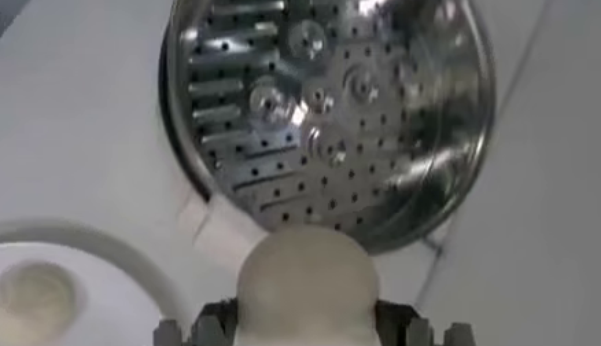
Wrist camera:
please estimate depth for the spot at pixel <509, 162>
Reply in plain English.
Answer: 25.6 inches or so.
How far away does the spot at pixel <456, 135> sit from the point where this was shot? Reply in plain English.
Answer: About 17.5 inches.
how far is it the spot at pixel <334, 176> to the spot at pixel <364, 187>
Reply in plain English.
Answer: About 1.4 inches, straight-line.
